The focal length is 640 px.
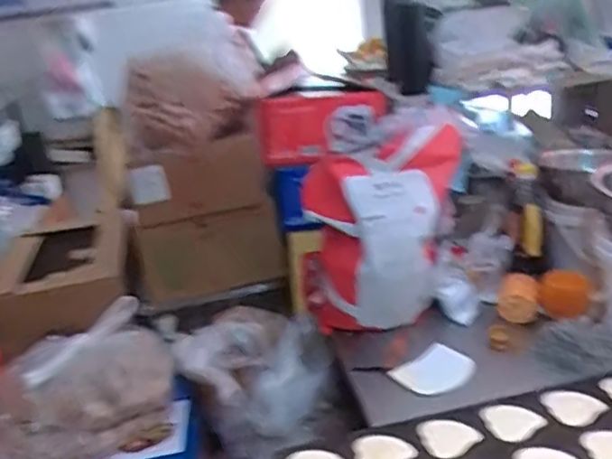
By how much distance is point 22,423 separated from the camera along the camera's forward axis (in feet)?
3.53

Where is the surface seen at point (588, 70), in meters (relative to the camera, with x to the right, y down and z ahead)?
(0.584, -0.329, 1.331)

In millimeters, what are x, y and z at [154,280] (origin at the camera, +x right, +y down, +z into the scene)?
(-294, 99, 1254)

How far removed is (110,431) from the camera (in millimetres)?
1085

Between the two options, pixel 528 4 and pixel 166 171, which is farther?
pixel 528 4

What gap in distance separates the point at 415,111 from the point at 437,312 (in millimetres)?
397

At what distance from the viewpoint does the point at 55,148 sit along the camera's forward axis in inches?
87.84

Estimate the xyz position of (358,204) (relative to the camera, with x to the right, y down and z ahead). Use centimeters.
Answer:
(8.9, -4.2, 108.3)

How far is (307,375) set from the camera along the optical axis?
3.989 feet

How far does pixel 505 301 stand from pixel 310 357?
14.76 inches

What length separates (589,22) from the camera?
1.33 m

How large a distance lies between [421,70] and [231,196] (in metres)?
0.47

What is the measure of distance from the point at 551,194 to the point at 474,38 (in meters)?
0.36

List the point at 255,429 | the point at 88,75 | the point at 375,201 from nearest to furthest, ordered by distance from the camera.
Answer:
the point at 375,201, the point at 255,429, the point at 88,75

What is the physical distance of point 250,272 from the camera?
128.6 centimetres

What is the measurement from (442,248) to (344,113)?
32.7 cm

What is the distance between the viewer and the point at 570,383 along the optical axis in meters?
0.98

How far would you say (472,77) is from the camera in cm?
126.1

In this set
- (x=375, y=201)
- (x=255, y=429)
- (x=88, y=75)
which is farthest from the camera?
(x=88, y=75)

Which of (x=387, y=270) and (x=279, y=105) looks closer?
(x=387, y=270)

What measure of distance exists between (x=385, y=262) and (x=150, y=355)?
0.44m

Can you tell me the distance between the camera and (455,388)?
1.07 meters

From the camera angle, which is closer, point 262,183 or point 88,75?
point 262,183
